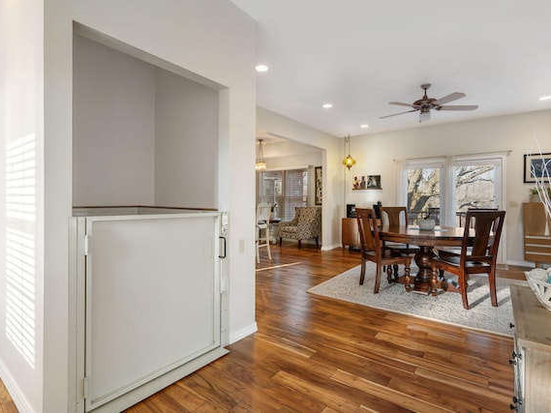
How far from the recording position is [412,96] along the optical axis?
4.54 meters

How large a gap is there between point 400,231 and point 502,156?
337 cm

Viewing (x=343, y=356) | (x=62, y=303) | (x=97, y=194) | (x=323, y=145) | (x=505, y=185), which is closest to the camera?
(x=62, y=303)

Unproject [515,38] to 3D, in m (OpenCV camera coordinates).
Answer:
(2.27, -1.59, 2.92)

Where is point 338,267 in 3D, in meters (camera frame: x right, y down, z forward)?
(1.05, 1.02, 5.09)

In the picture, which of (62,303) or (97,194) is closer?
(62,303)

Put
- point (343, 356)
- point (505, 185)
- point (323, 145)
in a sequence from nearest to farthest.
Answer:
point (343, 356) → point (505, 185) → point (323, 145)

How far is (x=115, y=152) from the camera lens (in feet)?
9.37

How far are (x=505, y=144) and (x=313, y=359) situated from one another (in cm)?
553

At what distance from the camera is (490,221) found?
3.16m

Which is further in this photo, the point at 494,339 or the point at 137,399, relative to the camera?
the point at 494,339

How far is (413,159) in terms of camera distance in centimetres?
643

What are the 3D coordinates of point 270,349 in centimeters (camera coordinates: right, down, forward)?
(-4, 109, 229)

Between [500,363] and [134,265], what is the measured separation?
2.54m

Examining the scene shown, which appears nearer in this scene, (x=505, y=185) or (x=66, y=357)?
(x=66, y=357)

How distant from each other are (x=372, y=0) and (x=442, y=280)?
10.9ft

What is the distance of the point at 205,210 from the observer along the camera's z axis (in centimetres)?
251

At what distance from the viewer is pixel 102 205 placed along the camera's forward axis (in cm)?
279

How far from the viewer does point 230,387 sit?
1815mm

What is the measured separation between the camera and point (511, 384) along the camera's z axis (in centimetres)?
188

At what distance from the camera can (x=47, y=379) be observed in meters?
1.41

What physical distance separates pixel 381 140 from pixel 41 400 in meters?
6.88

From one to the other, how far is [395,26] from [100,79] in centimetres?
277
